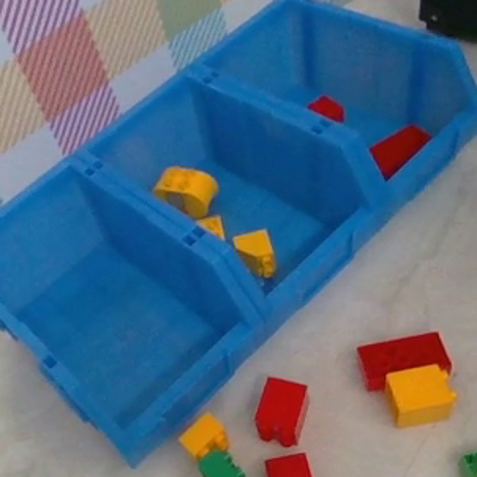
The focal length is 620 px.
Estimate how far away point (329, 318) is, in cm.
54.2
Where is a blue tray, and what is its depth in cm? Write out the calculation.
Location: (138, 310)
Opposite edges: (147, 98), (320, 287)
Size in pixels = sqrt((320 - 147)**2 + (287 - 98)**2) = 256 px
True size ~ 24.7 cm
Distance = focal length * true size / size in pixels = 620 * 24.7 / 256 = 59.8 cm
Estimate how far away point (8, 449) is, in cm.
54.3
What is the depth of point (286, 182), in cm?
60.6
